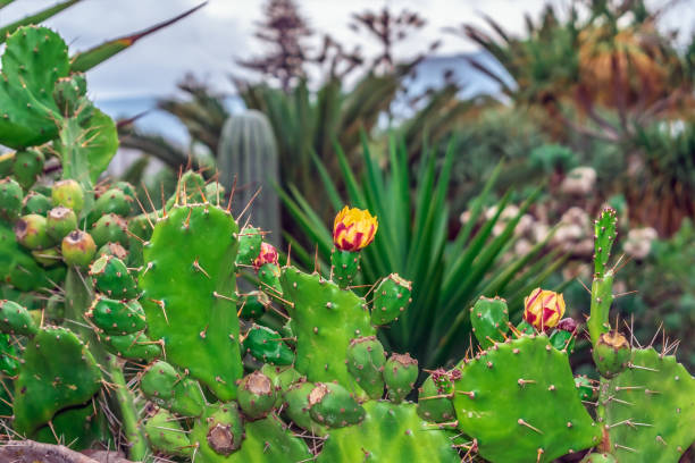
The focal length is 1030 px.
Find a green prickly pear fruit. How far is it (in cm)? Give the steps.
Pixel: (367, 364)
Endpoints: (361, 337), (375, 398)
Size in pixels = √((375 − 361)² + (398 − 337)²) = 63 px
Actual size ≈ 6.7 cm
Depth = focal length × actual size ÷ size in pixels = 1030 × 6.7 ÷ 63 = 109.5 cm
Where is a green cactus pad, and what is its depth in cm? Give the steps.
Pixel: (195, 293)
Endpoints: (182, 207), (218, 397)
Size in pixels = √((218 − 182)² + (397 − 207)²) = 193 px
Actual size ≈ 20.8 cm
Depth = focal length × actual size ÷ size in pixels = 1030 × 20.8 ÷ 193 = 111.0 cm
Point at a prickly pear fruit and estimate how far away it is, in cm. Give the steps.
Pixel: (172, 389)
Endpoints: (144, 372), (202, 410)
Size in pixels = √((202 − 144)² + (410 − 372)²) = 69 px
Actual size ≈ 7.3 cm
Depth = focal length × actual size ÷ size in pixels = 1030 × 7.3 ÷ 69 = 109.0 cm
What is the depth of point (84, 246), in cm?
122.9
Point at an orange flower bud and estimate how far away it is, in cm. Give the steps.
Pixel: (353, 229)
Endpoints: (333, 242), (375, 217)
Size in pixels = √((375 − 333)² + (242 − 217)²) = 49 px
Actual size ≈ 5.3 cm
Depth = focal length × actual size ÷ size in pixels = 1030 × 5.3 ÷ 49 = 111.4 cm
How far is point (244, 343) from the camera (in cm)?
117.8
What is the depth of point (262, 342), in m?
1.162
